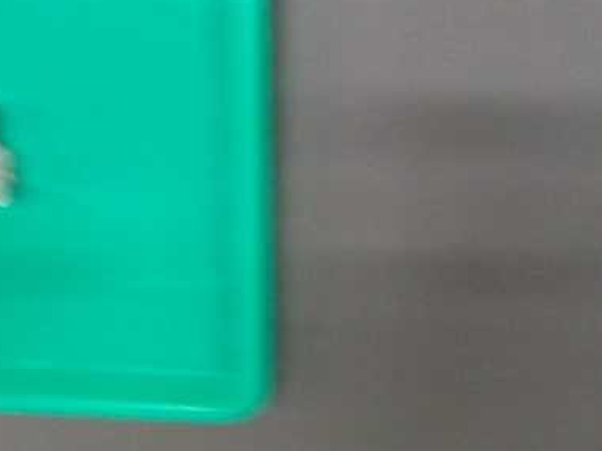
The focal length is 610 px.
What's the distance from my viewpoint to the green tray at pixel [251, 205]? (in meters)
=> 0.384 m.
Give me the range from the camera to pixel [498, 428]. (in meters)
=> 0.471 m.
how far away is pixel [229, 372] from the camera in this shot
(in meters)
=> 0.463 m.
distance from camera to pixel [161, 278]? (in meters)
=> 0.441 m.
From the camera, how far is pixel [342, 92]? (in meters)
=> 0.384 m.
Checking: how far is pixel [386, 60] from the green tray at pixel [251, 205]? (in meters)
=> 0.120 m.
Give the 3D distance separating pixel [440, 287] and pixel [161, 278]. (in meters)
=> 0.199 m.
